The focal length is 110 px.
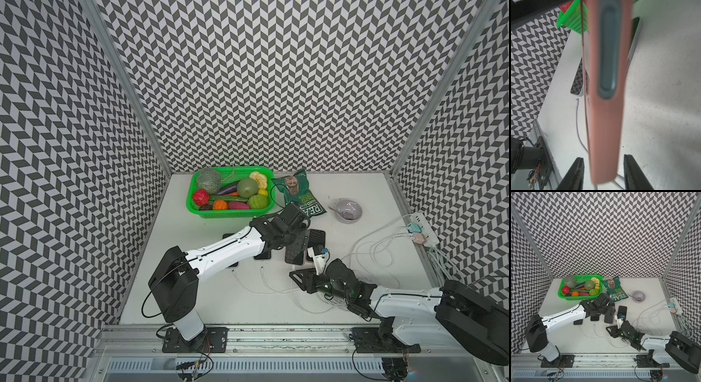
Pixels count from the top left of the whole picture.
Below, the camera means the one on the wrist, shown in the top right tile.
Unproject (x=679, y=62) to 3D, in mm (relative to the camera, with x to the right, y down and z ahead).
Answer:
(95, -39, 153)

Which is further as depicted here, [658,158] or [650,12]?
[650,12]

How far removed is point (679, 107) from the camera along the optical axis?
0.449 feet

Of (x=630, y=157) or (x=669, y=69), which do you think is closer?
(x=630, y=157)

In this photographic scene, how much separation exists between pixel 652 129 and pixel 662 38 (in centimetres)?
13.2

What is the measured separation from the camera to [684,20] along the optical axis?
165 mm

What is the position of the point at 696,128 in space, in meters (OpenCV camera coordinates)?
(0.093, 0.033, 0.122)

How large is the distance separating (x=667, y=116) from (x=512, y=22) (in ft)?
0.57

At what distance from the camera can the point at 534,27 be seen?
19.62 inches

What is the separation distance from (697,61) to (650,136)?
0.10m

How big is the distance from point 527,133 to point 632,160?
69.4 centimetres

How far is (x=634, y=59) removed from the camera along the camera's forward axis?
0.20 meters

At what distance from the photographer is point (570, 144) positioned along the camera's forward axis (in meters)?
0.26

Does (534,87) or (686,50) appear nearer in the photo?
(686,50)

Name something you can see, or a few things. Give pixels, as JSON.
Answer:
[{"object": "white cable", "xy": [621, 177]}]

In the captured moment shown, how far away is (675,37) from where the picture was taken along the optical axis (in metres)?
0.17

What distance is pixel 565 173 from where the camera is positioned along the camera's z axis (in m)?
0.23

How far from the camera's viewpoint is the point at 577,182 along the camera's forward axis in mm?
74
